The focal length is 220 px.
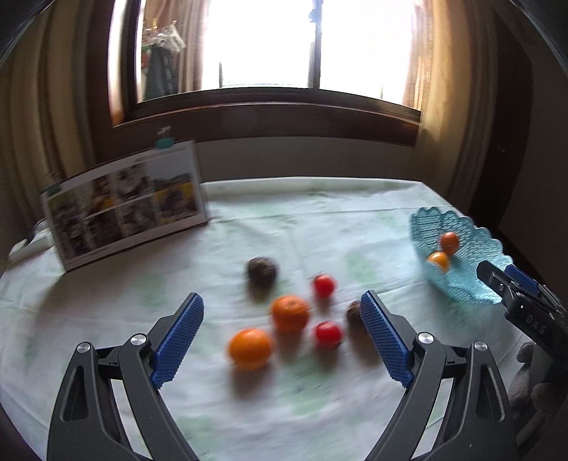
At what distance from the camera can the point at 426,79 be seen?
1.922 ft

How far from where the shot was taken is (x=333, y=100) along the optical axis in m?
0.725

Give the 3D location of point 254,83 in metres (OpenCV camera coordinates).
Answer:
(-0.105, -0.585, 0.692)

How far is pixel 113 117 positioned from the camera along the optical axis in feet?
1.624

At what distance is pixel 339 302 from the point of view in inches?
9.45

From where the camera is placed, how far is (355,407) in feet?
0.463

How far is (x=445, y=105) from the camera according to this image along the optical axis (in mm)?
587

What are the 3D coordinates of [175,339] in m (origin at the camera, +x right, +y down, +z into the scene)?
(-0.044, 0.043, 0.076)

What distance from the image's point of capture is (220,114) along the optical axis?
1.962 feet

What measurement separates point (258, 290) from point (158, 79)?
5.458ft

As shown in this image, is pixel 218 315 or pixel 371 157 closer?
pixel 218 315

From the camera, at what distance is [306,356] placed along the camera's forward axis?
187 millimetres

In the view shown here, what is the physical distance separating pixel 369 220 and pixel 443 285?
195mm

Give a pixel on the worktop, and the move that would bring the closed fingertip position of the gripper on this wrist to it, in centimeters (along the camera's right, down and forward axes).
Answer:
[105,319], offset (-21.8, 7.0, 5.9)

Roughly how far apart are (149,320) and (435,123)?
110.0 centimetres

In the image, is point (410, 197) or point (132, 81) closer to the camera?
point (410, 197)

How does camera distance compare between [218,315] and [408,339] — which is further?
[218,315]

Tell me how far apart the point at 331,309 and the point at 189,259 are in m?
0.199
